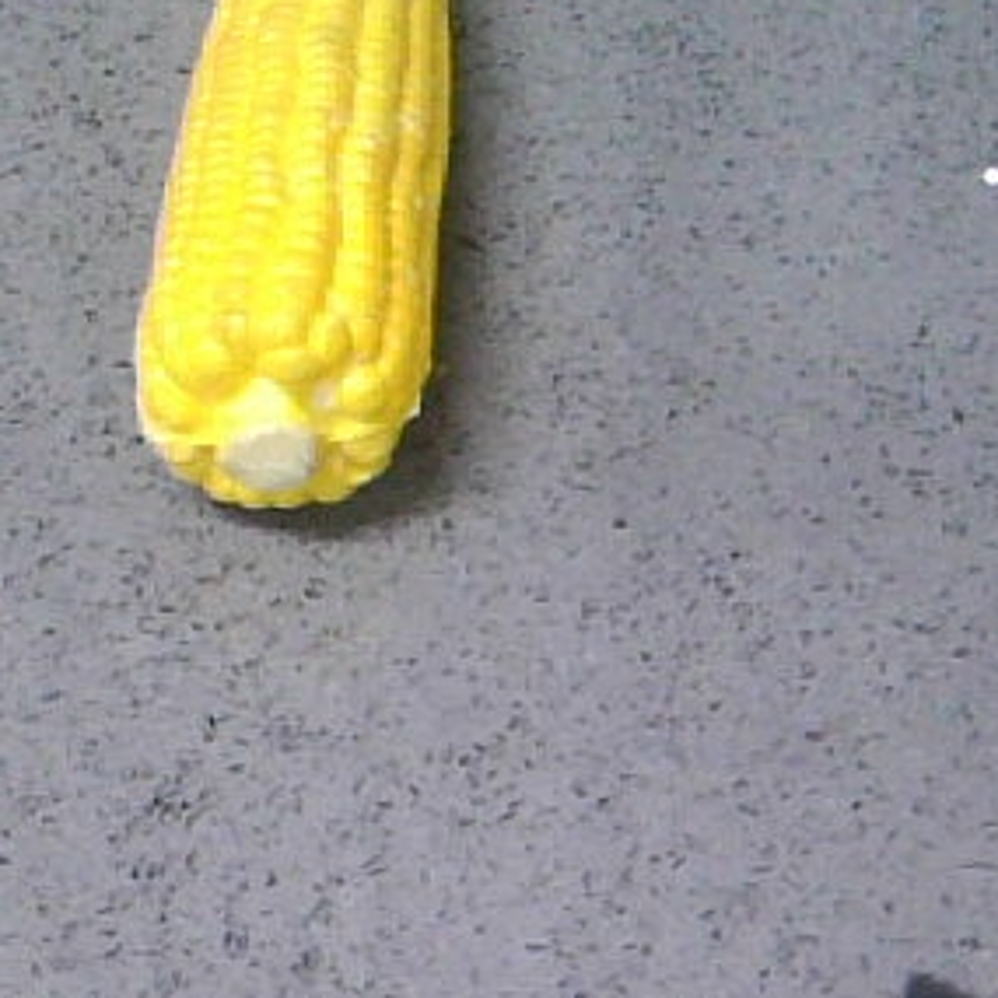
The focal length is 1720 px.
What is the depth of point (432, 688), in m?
0.28
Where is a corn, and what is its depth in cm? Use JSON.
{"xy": [295, 271], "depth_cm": 27.0}
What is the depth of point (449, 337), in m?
0.33
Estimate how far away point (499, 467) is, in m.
0.31
